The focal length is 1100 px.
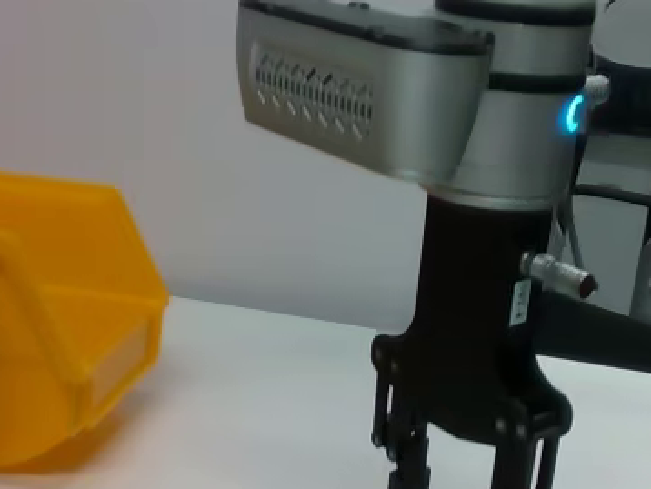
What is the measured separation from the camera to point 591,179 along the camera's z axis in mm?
2513

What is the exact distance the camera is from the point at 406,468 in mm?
440

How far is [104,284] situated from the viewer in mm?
629

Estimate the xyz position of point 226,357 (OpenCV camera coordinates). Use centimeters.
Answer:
(-6.5, 7.4, 72.9)

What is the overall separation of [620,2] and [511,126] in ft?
6.712

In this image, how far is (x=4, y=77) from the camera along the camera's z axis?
33.80 inches

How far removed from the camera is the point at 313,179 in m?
0.861

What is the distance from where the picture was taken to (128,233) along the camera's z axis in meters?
0.621

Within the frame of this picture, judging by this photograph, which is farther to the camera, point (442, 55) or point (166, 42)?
point (166, 42)

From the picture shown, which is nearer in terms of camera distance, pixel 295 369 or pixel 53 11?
pixel 295 369

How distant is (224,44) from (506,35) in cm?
52.7

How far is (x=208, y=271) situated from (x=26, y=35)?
22.6 centimetres

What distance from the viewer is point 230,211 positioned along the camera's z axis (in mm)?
873

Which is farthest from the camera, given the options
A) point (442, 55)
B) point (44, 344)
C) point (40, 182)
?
point (40, 182)

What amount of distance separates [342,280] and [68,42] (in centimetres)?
27.7

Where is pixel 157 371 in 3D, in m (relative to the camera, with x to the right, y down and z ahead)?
(-0.104, 0.079, 0.689)

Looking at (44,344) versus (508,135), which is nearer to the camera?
(508,135)

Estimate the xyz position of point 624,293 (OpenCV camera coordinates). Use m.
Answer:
(0.689, 0.113, 2.534)

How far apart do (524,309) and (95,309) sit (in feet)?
1.052

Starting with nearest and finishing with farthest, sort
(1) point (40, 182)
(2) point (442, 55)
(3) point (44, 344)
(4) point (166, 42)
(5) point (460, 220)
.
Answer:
(2) point (442, 55), (5) point (460, 220), (3) point (44, 344), (1) point (40, 182), (4) point (166, 42)

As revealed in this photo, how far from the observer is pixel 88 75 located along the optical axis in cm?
85.3

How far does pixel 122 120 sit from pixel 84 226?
10.07 inches

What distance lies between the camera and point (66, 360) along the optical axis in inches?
19.87
